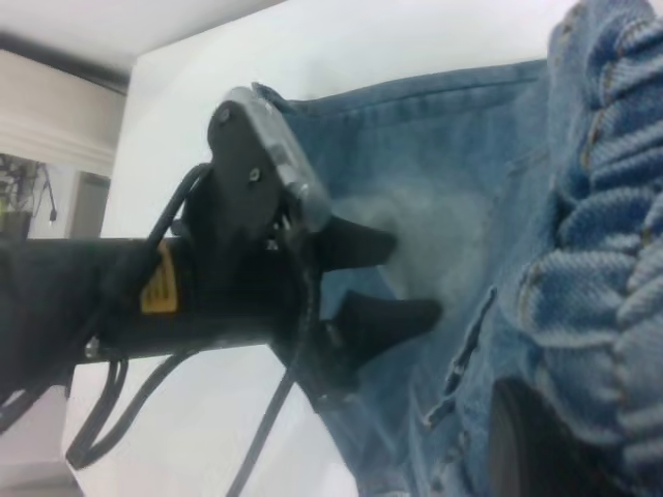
Query: closest to cam between pixel <437, 42> and pixel <306, 52>? Reply in plain English.
Result: Depth-wise, of pixel <437, 42> and pixel <306, 52>, the nearer is pixel <437, 42>.
Query: How much is the distance from pixel <22, 68> to pixel <437, 42>? Round it. Reply in plain English.
Result: In the real scene, pixel <22, 68> and pixel <437, 42> are separated by 30 inches, point to point.
Query: Which of pixel <213, 47> and pixel <349, 50> is at the greater distance from the camera? Reply in plain English.
Result: Given pixel <213, 47> and pixel <349, 50>, the farther one from the lens is pixel <213, 47>.
Query: What distance separates pixel <22, 68> from the camera? Round it. Reply in plain English.
Result: The depth of pixel <22, 68> is 37 inches.
Query: Give me the range from the camera to pixel <210, 51>. Round it. Reply in plain English.
Result: Looking through the camera, pixel <210, 51> is about 29 inches away.
Query: What's the distance from my viewpoint to pixel <173, 444>? Round it. Reply in plain English.
Result: From the viewpoint of this photo, pixel <173, 444> is 25 inches away.
Query: Tell me how far it is between pixel <349, 50> and pixel <213, 47>. Round it. Reply in plain English.
Result: Measured in 3D, the distance from pixel <349, 50> to pixel <213, 47> is 11 inches.
